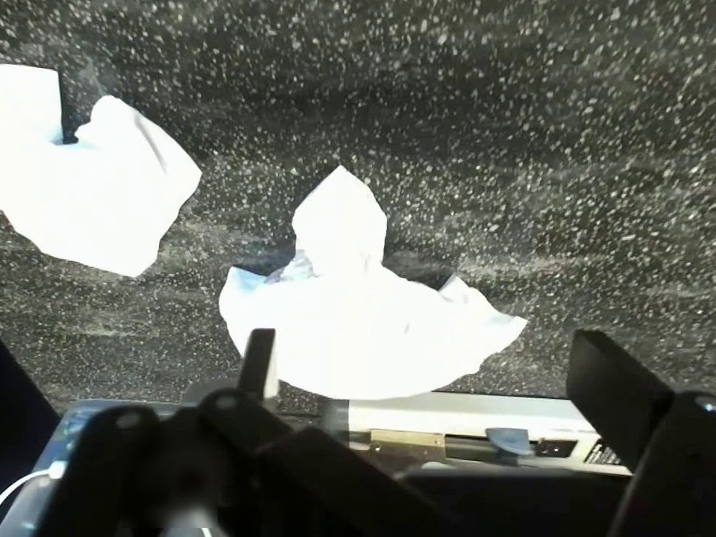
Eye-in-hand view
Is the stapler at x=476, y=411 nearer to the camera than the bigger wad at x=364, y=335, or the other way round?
bigger wad

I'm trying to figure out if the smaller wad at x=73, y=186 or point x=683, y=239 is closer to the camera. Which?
smaller wad at x=73, y=186

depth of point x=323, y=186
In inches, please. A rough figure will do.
11

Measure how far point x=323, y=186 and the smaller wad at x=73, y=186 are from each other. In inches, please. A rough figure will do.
5

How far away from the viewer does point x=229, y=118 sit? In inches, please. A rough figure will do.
11

